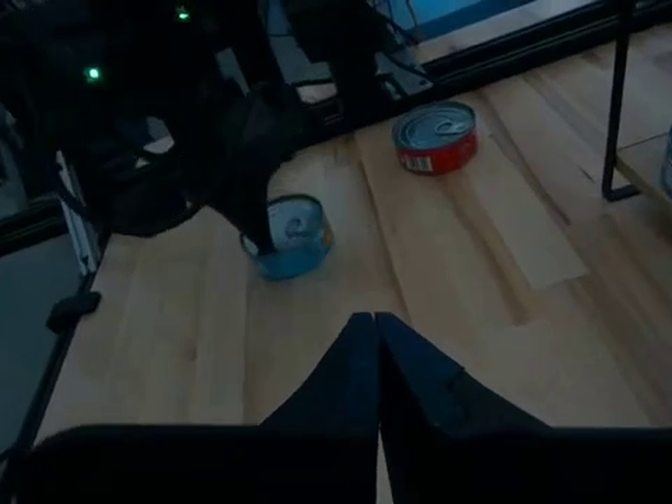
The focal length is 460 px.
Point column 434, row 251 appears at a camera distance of 15.6 inches.
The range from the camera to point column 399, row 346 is 3.4 inches.
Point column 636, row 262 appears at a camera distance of 13.0 inches.
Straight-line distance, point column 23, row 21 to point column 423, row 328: 12.7 inches.
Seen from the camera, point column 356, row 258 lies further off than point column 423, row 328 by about 3.0 inches.
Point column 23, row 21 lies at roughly 10.0 inches from the camera.
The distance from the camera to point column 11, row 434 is 15.5 inches.
